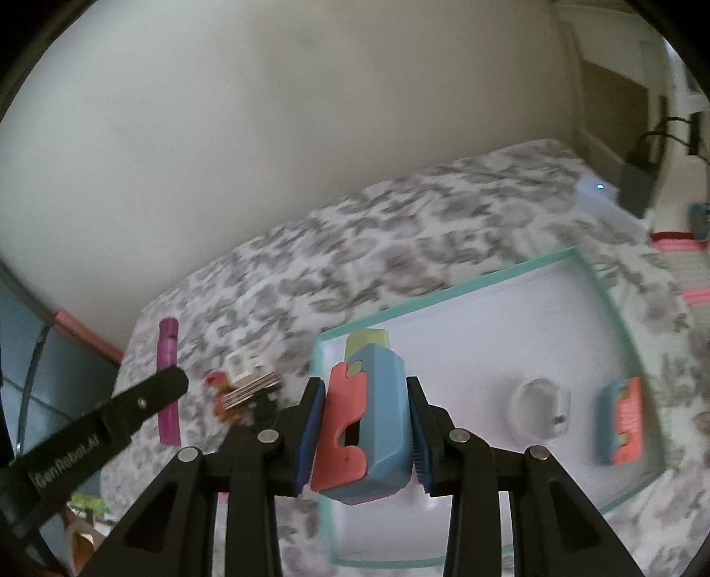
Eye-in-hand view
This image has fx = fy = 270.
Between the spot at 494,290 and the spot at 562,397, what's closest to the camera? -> the spot at 562,397
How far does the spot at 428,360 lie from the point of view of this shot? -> about 25.1 centimetres
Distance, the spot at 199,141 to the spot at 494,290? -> about 56.2 centimetres
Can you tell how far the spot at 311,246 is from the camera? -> about 43.0 centimetres
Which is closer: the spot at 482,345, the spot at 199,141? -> the spot at 482,345
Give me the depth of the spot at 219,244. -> about 59.0 centimetres
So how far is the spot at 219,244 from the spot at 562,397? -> about 69.4 centimetres
